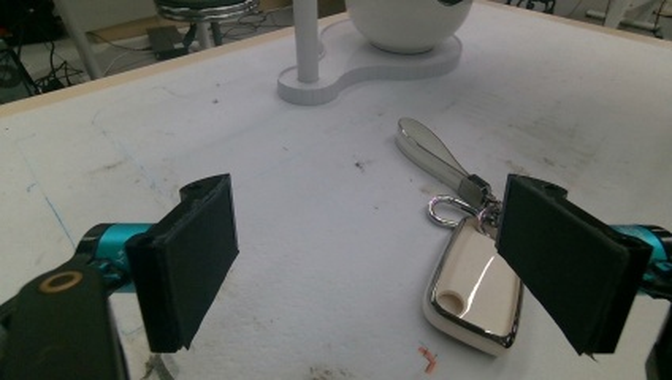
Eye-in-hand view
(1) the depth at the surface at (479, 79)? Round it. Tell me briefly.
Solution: Estimated at 36 centimetres.
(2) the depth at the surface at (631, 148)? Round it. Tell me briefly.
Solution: Estimated at 28 centimetres.
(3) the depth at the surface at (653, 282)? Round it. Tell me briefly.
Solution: Estimated at 7 centimetres.
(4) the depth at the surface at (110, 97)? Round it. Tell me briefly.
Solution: Estimated at 32 centimetres.
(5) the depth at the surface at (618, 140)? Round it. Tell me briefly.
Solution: Estimated at 29 centimetres.
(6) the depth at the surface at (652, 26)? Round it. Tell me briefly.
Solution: Estimated at 239 centimetres.
